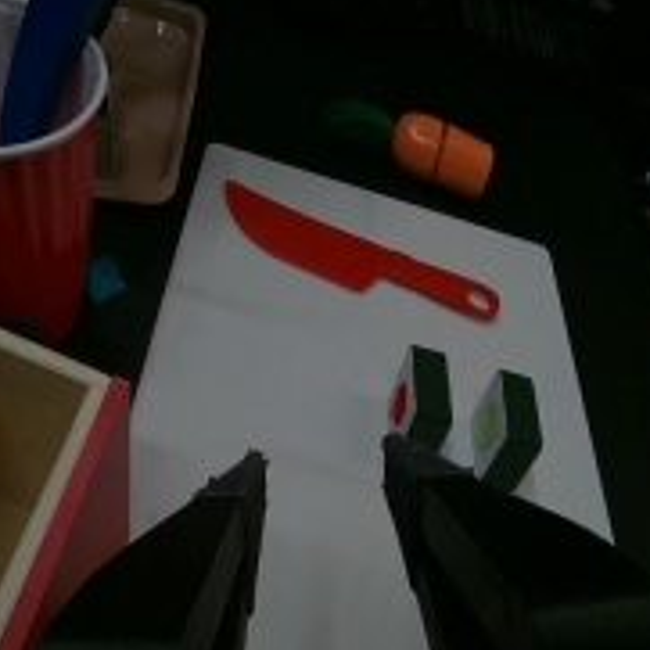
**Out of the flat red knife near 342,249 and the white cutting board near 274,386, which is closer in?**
The white cutting board

